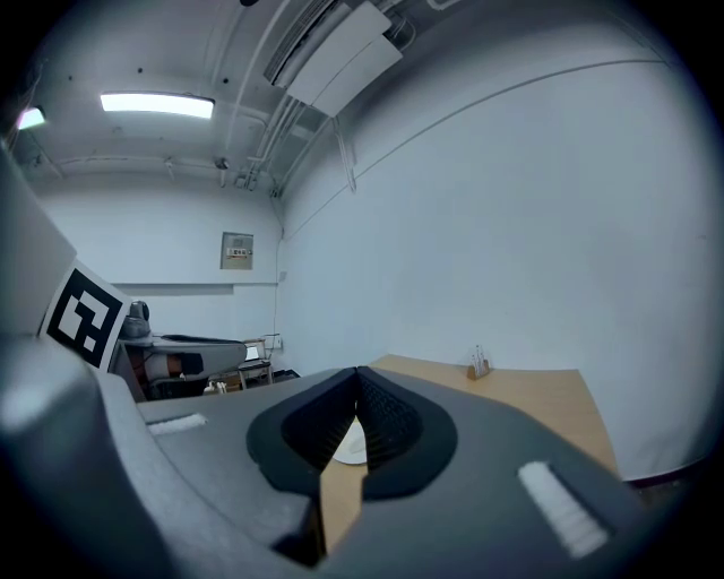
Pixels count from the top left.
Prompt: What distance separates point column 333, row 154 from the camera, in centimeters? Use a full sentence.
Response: Point column 333, row 154 lies at roughly 142 cm from the camera.

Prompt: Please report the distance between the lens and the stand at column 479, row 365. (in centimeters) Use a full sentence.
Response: From the look of it, the stand at column 479, row 365 is 58 cm from the camera.

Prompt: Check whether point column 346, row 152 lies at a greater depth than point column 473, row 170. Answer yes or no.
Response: Yes.

